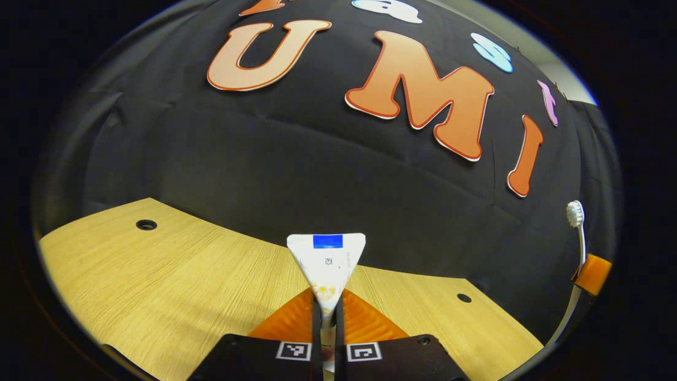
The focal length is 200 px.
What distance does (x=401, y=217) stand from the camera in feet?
1.57

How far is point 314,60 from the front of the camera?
0.37 meters

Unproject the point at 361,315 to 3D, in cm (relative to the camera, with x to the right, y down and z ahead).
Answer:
(1.5, 8.0, 9.1)

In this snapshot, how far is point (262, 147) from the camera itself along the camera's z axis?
1.378 feet

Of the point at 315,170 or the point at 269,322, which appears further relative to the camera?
the point at 315,170

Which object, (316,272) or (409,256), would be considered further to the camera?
(409,256)

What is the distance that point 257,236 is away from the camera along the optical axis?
1.556 feet

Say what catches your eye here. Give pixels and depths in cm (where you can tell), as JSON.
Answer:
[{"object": "toothpaste", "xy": [327, 264], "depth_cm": 11.8}, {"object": "desktop", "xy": [176, 275]}]

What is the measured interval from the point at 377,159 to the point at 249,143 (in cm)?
30.2

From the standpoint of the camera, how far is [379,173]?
45.9cm

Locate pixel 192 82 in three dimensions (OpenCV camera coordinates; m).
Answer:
(-0.395, -0.361, 0.354)

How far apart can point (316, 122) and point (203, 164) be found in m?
0.31

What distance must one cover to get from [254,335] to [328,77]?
49.5cm

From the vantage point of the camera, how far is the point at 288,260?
0.43m

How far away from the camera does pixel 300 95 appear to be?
0.39m

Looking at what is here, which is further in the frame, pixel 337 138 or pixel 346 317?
pixel 337 138

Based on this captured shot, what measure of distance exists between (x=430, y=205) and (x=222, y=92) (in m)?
0.62

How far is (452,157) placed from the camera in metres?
0.45
